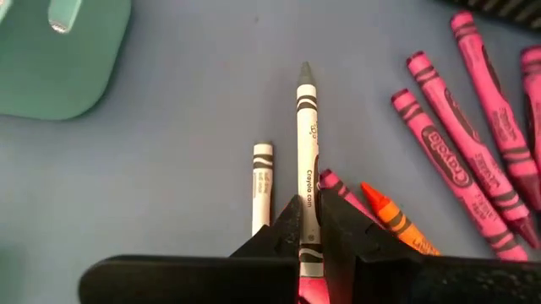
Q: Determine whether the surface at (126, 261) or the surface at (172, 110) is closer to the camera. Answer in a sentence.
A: Of the two, the surface at (126, 261) and the surface at (172, 110), the one nearest the camera is the surface at (126, 261).
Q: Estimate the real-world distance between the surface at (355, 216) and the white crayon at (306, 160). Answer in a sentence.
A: The 3D distance between the surface at (355, 216) and the white crayon at (306, 160) comes to 3.7cm.
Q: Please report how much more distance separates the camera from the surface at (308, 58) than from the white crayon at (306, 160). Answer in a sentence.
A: The difference in camera distance, the surface at (308, 58) minus the white crayon at (306, 160), is 2.7cm.
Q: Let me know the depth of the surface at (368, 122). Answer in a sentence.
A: The surface at (368, 122) is at a depth of 12.6cm.
